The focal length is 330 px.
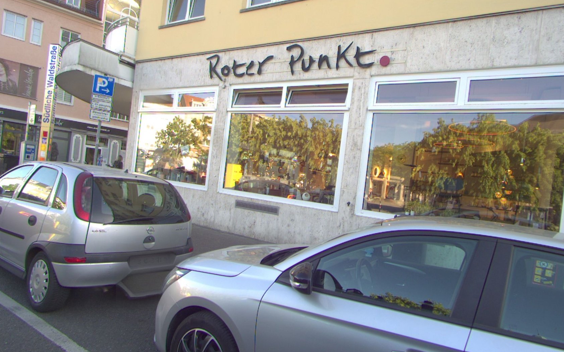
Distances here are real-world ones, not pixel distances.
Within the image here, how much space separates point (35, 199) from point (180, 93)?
6047 millimetres

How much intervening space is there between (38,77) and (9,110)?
2.74 m

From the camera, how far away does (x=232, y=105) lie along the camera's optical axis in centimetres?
834

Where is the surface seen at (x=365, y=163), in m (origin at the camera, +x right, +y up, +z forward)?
(1.61, 0.22, 6.36)

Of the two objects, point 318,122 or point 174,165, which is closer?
point 174,165

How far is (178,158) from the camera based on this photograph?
9753 millimetres

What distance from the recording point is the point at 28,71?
2312 centimetres

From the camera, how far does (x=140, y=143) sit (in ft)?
34.2

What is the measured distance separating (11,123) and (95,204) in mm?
25639

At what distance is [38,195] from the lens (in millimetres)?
3807

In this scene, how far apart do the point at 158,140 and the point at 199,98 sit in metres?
2.38

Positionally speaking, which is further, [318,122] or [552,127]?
[318,122]

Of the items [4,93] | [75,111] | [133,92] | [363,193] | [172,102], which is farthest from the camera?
[75,111]

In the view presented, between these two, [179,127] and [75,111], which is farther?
[75,111]

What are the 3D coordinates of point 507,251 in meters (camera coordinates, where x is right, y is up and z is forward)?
(1.08, -0.35, 1.54)

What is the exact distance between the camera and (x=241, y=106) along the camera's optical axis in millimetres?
8639

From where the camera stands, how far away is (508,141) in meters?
12.0

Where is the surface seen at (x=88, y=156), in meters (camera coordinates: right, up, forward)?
(-16.59, 1.56, 29.39)

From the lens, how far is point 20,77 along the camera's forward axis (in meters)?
22.9

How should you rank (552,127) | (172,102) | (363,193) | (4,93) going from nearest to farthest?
(363,193), (552,127), (172,102), (4,93)

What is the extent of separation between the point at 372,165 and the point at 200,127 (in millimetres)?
11023

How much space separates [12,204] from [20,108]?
80.0ft

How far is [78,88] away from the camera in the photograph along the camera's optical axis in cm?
1191
